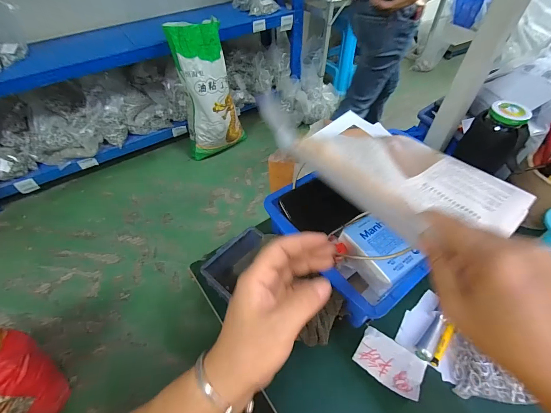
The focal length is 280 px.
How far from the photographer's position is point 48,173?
57.20 inches

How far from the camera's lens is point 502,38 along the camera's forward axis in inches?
13.92

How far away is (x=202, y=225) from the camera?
4.582 feet

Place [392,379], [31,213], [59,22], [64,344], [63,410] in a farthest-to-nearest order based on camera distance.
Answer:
1. [31,213]
2. [59,22]
3. [64,344]
4. [63,410]
5. [392,379]

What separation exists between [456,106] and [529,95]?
16.4 cm

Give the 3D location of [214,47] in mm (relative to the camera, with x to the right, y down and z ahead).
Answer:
(-277, -721, 1279)

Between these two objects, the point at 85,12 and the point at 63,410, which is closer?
the point at 63,410

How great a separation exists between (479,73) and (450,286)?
0.345 m

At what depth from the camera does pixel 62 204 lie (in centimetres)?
151.6

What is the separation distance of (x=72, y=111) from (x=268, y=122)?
109.0 centimetres

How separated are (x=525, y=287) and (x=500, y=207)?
21.7 cm

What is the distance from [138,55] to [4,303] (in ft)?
4.403

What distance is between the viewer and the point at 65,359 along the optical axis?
1.063 m

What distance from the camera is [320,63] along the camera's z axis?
1.793 meters

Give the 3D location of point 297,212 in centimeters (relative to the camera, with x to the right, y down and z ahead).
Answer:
(3.7, 1.0, 47.3)

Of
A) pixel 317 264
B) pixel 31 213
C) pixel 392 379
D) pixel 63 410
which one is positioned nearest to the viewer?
pixel 317 264

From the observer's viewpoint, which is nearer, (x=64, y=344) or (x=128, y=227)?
(x=64, y=344)

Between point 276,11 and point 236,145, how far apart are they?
77.9 centimetres

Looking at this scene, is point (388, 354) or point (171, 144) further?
point (171, 144)

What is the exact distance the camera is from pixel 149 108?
1610 millimetres

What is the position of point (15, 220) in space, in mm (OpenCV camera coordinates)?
(-1298, 70, 1410)

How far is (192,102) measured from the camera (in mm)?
1463

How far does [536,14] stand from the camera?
57.4 centimetres
